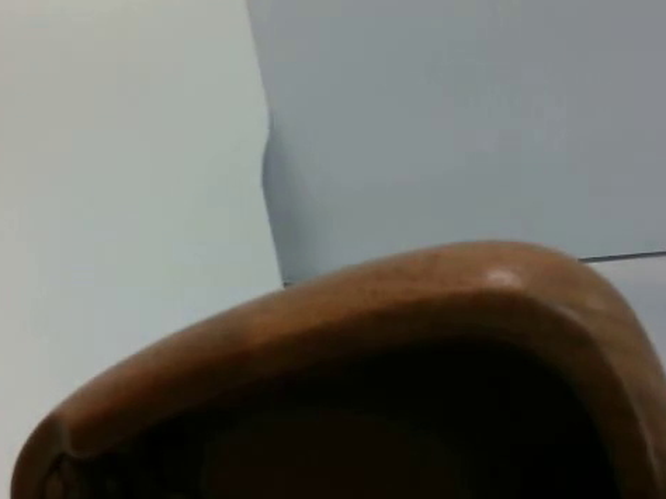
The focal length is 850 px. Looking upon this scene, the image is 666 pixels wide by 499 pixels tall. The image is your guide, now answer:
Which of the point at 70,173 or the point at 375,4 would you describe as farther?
the point at 375,4

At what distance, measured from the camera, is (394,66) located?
0.584 meters

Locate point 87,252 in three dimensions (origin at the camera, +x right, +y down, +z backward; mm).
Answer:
(-140, 2, -484)

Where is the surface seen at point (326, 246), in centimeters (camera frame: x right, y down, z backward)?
(-0.5, -0.2, -64.7)

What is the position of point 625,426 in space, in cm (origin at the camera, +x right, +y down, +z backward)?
(3.7, 2.2, -10.9)

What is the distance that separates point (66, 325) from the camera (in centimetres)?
46.4

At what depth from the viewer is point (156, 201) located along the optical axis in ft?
1.764

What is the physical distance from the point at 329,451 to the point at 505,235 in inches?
17.82

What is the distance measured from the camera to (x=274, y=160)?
2.148 feet

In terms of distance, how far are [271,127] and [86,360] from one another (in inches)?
9.95

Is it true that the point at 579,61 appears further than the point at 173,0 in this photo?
No

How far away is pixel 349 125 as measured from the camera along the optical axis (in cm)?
61.3

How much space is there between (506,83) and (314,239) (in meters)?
0.187

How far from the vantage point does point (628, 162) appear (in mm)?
517

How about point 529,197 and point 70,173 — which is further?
point 529,197

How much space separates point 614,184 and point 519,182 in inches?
2.31

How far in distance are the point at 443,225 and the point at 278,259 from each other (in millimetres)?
141

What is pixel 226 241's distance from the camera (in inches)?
23.41

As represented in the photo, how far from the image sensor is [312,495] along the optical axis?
0.443 feet

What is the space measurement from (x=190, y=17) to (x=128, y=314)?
8.40 inches

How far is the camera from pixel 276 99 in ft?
2.106
